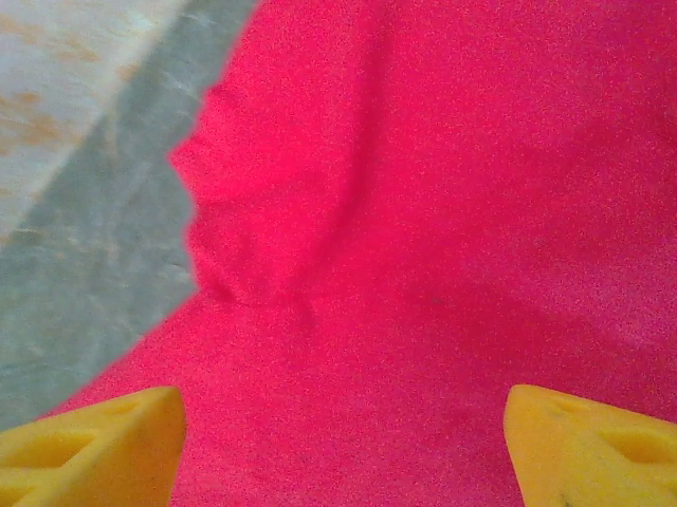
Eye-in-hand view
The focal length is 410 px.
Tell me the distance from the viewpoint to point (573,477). Approximately 0.068 meters.
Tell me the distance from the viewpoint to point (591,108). Approximately 0.125 meters.
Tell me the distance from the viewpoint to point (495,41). Approximately 0.139 meters.
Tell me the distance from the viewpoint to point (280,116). Approximately 0.188 meters.
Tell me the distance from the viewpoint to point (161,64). Approximately 0.235 meters.
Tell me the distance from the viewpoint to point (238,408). Approximately 0.208 meters.
